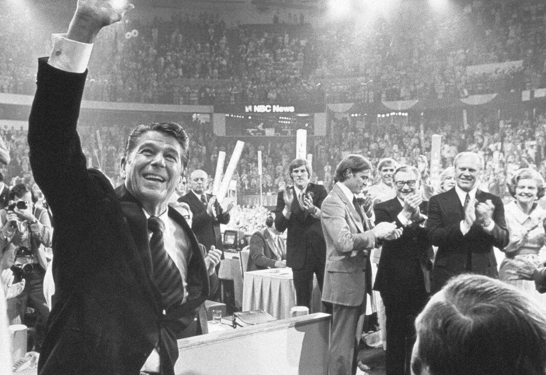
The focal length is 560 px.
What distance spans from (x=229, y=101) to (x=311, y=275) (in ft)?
43.9

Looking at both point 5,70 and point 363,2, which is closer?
point 5,70

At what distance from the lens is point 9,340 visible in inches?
24.5

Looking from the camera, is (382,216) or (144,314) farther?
(382,216)

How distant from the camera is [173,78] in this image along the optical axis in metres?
17.7

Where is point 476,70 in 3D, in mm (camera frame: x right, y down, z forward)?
(5733, -3286, 15975)

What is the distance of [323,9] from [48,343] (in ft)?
62.3

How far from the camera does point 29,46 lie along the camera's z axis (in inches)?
632

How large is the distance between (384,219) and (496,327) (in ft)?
9.34

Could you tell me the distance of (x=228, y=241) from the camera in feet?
21.5

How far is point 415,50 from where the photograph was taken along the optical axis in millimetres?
17467

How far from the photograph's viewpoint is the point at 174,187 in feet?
4.73

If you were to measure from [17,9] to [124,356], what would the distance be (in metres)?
17.8

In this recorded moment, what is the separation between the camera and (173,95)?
17372 mm

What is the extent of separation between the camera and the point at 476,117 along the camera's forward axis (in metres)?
15.2

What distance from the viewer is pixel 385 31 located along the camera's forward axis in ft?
60.2

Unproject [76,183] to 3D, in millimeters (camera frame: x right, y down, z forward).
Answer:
(-388, -9, 1110)

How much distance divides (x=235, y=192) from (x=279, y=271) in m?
8.34

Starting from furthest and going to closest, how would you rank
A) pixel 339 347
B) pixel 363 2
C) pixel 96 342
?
pixel 363 2 > pixel 339 347 > pixel 96 342

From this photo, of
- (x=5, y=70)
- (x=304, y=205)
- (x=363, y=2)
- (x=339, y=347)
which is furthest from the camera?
(x=363, y=2)

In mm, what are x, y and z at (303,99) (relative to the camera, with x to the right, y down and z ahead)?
(931, -2687, 17323)

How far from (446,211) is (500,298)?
2802 millimetres
